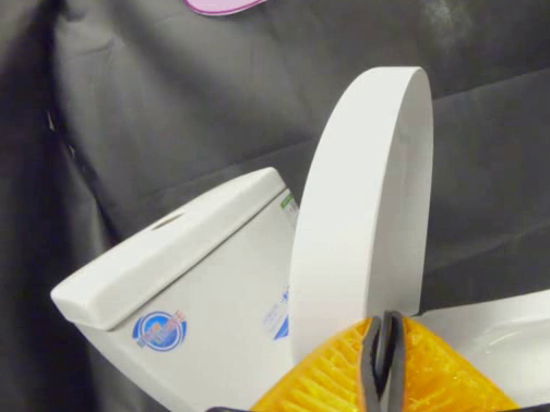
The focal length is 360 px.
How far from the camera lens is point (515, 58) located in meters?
0.496

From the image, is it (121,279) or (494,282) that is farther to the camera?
(494,282)

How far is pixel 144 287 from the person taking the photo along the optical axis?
26.9cm

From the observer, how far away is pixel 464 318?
0.408 m

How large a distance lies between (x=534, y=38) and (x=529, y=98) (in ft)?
0.470

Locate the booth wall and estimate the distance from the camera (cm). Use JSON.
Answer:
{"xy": [536, 136], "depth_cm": 53.5}

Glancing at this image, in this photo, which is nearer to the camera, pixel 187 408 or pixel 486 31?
pixel 187 408

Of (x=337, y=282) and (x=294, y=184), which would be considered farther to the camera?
(x=294, y=184)

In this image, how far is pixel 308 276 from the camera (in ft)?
0.447

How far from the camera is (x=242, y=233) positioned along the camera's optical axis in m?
0.379

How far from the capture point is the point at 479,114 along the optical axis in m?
0.549

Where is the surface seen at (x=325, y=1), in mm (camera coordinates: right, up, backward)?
(61, 411, -534)

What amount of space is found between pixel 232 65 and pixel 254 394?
0.579 m

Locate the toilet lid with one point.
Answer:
(366,215)

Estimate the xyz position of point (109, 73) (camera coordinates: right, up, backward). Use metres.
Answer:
(-0.365, 0.290, -0.638)

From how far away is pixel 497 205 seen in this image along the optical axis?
0.591 meters

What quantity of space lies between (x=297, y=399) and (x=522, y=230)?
70.1 cm

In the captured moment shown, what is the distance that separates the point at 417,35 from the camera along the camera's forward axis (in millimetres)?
524

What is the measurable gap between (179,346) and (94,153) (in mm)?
539
